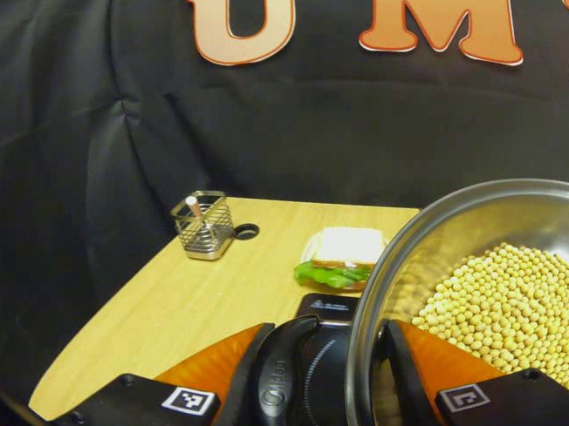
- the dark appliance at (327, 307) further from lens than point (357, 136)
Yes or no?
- No.
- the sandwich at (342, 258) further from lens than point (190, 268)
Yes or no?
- No.
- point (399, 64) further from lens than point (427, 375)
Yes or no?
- Yes.
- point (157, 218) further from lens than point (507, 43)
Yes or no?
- Yes.
